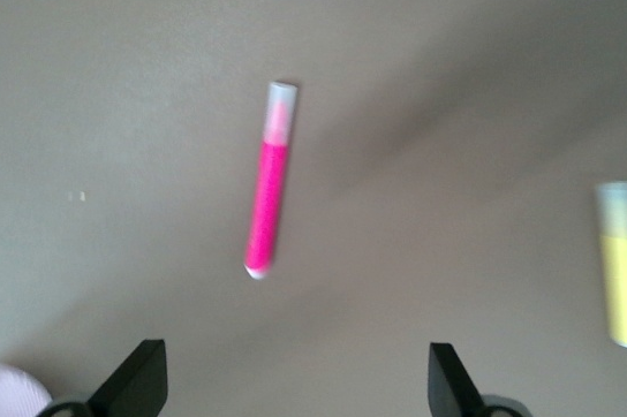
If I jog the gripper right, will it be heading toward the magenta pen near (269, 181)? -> no
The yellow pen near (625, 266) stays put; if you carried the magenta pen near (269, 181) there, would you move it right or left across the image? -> right
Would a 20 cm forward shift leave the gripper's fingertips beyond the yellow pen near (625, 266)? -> yes
